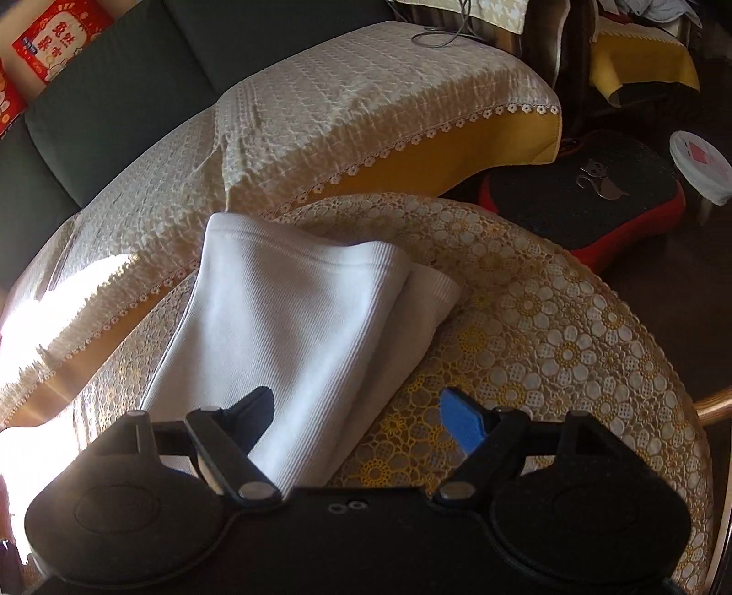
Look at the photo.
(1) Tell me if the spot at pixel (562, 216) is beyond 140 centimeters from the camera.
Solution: no
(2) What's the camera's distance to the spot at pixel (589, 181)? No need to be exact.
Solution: roughly 63 centimeters
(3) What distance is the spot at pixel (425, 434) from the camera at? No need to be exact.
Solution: roughly 19 centimeters
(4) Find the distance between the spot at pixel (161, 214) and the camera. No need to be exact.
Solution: roughly 52 centimeters
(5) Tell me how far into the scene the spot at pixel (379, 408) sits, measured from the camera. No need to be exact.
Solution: roughly 20 centimeters
